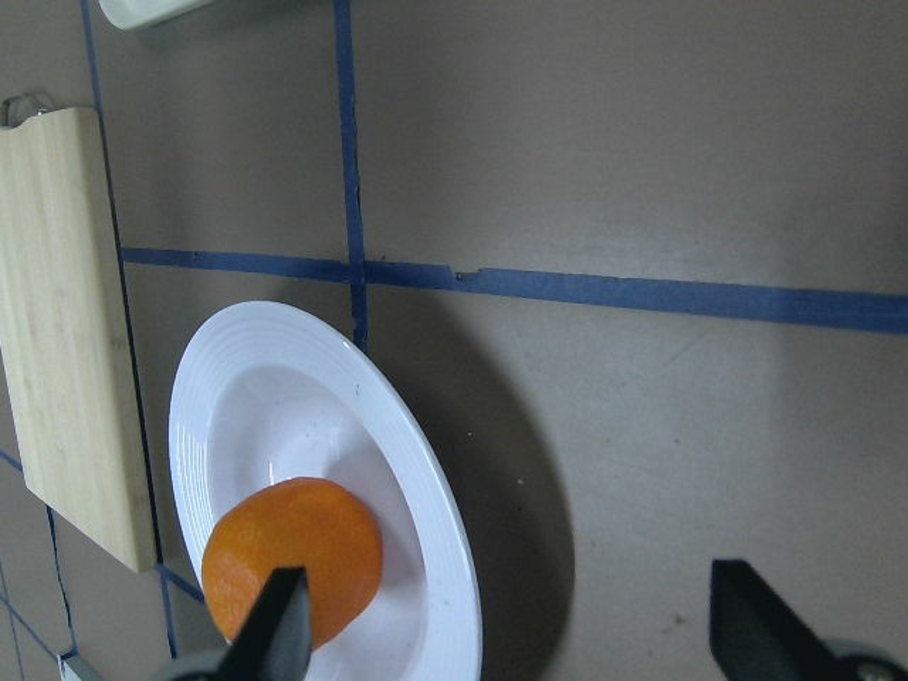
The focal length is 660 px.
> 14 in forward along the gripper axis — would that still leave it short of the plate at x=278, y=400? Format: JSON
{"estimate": false}
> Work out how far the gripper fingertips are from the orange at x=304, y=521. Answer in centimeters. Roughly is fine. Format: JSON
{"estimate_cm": 14}
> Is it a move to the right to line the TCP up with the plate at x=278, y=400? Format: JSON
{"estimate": false}
